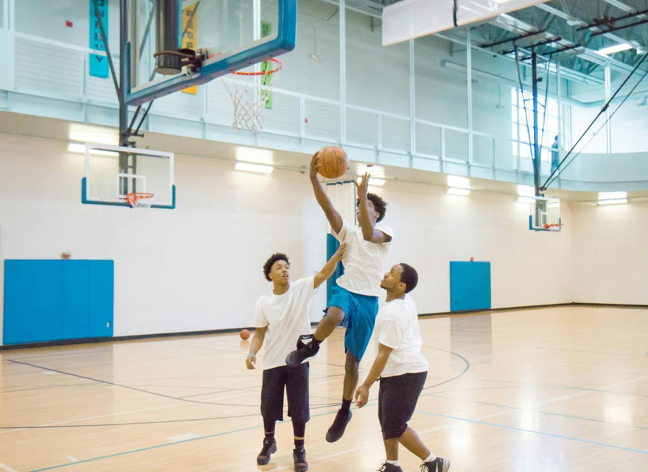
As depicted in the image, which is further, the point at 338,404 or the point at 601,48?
the point at 601,48

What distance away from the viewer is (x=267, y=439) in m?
4.28

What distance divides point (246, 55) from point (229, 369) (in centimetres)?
441

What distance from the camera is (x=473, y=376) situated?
784cm

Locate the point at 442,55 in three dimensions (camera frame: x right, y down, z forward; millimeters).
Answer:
(3326, -5075, 18234)

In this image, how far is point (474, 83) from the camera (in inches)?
753

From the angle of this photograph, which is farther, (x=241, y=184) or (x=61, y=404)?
(x=241, y=184)

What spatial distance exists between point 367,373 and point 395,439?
4.69 metres

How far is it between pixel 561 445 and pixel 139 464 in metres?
2.96

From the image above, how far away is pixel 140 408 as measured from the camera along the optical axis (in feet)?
19.9

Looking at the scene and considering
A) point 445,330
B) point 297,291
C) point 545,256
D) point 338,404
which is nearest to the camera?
point 297,291

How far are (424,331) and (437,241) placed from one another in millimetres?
5022

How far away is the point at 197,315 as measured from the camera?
43.6 feet

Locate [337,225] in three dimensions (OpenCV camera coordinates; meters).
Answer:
(0.10, -0.07, 4.57)

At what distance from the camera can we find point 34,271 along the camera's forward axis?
11203mm

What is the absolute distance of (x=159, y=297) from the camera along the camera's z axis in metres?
12.7

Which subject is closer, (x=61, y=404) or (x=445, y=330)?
(x=61, y=404)

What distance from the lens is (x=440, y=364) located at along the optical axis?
29.1 ft

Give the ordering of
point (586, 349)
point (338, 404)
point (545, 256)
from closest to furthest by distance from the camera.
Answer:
1. point (338, 404)
2. point (586, 349)
3. point (545, 256)

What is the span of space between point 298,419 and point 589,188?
60.5ft

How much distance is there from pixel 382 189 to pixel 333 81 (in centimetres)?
304

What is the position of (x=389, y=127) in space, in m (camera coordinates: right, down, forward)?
(1.68, -2.78, 16.53)

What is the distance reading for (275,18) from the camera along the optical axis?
546 cm
